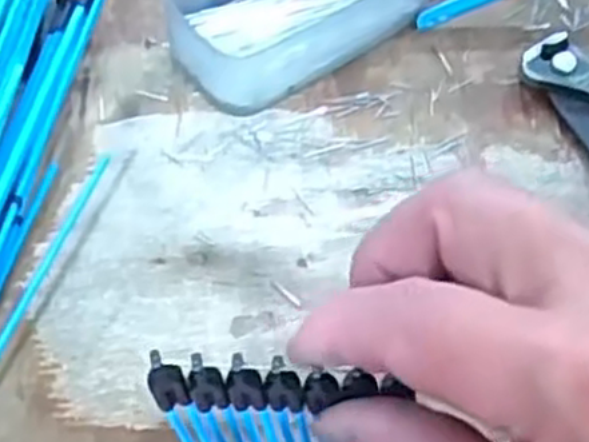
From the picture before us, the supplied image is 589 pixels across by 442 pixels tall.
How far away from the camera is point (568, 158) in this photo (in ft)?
1.287

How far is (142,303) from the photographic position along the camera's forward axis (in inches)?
13.79

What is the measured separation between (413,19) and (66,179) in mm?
170

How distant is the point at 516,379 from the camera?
0.529 feet

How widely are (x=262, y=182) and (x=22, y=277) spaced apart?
0.102 m

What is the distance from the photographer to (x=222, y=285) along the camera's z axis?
0.353m

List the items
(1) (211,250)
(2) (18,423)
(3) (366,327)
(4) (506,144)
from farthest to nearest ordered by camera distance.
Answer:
(4) (506,144) > (1) (211,250) > (2) (18,423) > (3) (366,327)

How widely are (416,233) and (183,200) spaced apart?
0.645 ft

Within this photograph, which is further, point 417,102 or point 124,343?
point 417,102

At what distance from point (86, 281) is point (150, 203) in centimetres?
4.2

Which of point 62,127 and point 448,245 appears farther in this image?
point 62,127

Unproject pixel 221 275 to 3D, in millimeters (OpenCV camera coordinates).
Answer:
(-28, 21, 355)

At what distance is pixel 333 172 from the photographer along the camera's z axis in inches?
15.18

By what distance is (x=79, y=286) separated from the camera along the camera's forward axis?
0.352 m

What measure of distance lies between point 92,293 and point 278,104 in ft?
0.378

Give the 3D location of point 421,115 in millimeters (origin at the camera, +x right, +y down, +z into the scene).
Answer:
(54, -45, 401)

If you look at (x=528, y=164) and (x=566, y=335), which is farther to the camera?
(x=528, y=164)

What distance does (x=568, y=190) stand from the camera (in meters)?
0.384

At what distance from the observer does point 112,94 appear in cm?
40.2

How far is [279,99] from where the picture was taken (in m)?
0.399

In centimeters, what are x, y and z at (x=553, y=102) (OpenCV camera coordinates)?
(10.9, -5.0, 40.0)

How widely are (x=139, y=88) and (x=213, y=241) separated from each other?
86mm

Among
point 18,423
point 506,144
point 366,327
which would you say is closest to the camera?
point 366,327
